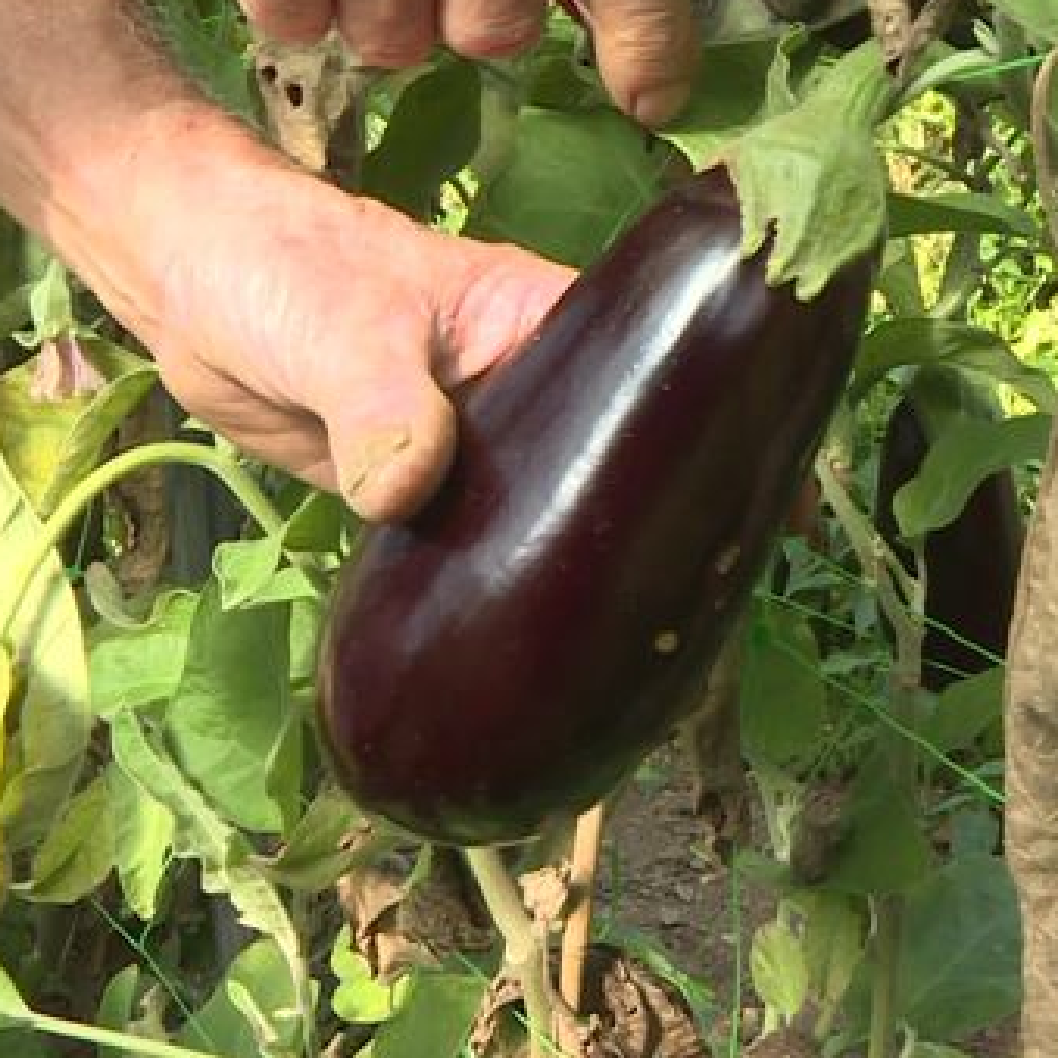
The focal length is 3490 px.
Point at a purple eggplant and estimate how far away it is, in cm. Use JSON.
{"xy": [588, 532], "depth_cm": 91.8}
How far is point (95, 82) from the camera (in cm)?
113.0
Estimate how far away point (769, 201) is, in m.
0.893
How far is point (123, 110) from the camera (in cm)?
112.8
